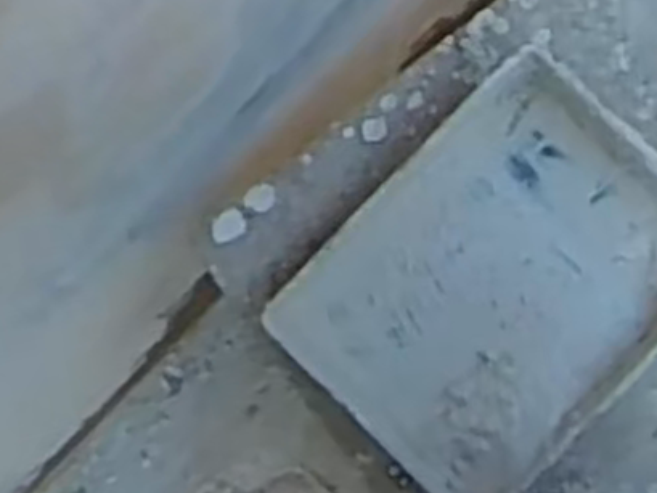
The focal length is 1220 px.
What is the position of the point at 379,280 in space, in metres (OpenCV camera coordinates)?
(0.048, 0.031, 1.147)

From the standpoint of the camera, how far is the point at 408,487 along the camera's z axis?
115.0cm

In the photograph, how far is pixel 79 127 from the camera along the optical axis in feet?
3.006

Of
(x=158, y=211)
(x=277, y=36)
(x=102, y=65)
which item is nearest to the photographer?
(x=102, y=65)

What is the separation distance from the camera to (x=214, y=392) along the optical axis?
171.3 centimetres

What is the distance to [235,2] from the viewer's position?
961 mm

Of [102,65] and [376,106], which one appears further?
[376,106]

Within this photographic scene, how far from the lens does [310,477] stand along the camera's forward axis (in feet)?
5.594

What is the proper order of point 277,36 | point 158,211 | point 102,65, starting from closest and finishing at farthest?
point 102,65
point 277,36
point 158,211

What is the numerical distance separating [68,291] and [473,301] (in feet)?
1.258

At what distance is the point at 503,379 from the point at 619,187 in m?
0.217

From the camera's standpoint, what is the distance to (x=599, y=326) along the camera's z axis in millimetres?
1142

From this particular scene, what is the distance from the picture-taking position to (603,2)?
3.844 feet

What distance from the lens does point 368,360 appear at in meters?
1.142

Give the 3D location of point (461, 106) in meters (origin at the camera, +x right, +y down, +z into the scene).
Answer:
(0.125, -0.131, 1.141)

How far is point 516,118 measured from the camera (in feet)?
3.831

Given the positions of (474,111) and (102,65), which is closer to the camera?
(102,65)

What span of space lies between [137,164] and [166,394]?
71.2 cm

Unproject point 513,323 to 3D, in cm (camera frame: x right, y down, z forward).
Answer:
(17.2, 7.2, 113.8)

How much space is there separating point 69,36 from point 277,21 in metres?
0.281

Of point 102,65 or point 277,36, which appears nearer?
point 102,65

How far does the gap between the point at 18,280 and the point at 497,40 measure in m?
0.494

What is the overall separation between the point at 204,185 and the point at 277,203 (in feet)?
0.421
